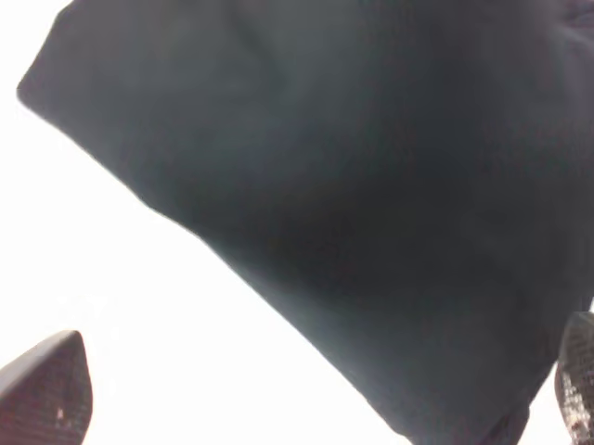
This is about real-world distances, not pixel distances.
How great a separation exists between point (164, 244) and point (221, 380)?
63 millimetres

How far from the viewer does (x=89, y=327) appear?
220mm

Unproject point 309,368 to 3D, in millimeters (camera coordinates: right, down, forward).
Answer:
(6, 65, 247)

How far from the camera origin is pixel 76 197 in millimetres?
212

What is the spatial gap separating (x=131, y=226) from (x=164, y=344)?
0.05 m

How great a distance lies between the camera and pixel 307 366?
247 mm

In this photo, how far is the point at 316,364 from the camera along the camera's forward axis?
0.25 meters

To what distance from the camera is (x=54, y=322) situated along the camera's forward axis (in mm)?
217

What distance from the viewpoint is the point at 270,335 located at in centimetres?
24.1

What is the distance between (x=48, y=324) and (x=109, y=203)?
5.2 cm

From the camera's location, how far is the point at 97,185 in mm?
213

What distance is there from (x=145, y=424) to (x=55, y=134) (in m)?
0.12

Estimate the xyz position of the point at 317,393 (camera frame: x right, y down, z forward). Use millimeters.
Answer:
(10, 77, 250)

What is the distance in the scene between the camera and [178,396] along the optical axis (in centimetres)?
23.4

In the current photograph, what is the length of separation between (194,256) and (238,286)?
2.2 cm

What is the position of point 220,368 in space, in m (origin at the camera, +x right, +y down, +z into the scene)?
(-0.032, 0.063, 0.237)

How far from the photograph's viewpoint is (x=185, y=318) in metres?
0.23

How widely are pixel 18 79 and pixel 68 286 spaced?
0.08 m
